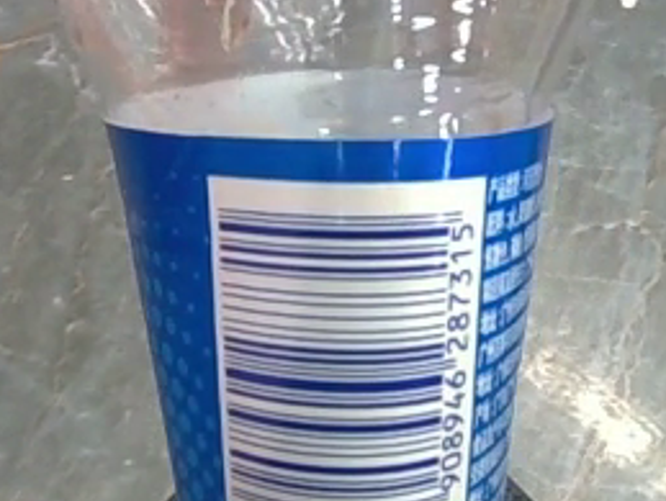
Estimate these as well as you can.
- Which is further off, the blue-labelled bottle @ (351, 265) or the surface at (528, 348)?
- The surface at (528, 348)
- Which is further off, the surface at (147, 399) or the surface at (312, 307)?
- The surface at (147, 399)
- Which is further off, the surface at (207, 427) or the surface at (626, 378)?
- The surface at (626, 378)
- What's the range from the camera to the surface at (294, 140)? Report lengths in centimeters.
- Approx. 8.2 cm
- Checking: how far is the surface at (330, 322) from my camera right now? Report lengths in centimeters.
- Approx. 8.4 cm
- Measure the straight-line distance from the surface at (312, 307) to the blue-labelled bottle @ (351, 265). Report lengths in centimeters.
- Approx. 0.5 cm
